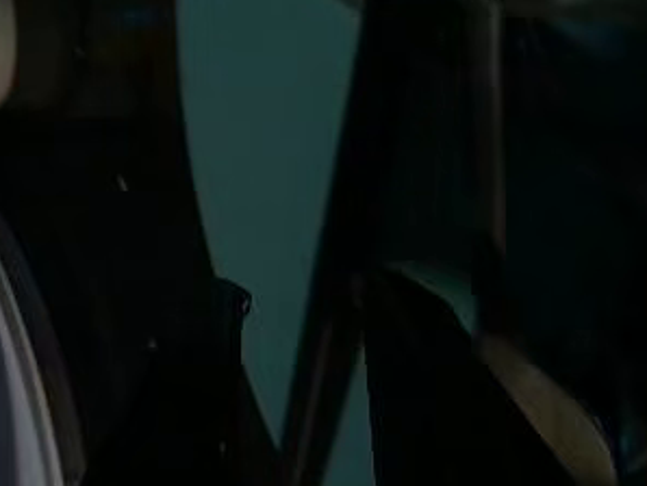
[request] Camera-to-point at (472, 55) range?
[reply] Approx. 110 mm.
[request] What distance is the point at (31, 287) from the camera at?
[reply] Approx. 316 mm.
[request] What depth would a depth sensor at the camera report for the point at (281, 237)?
[reply] Approx. 150 mm.
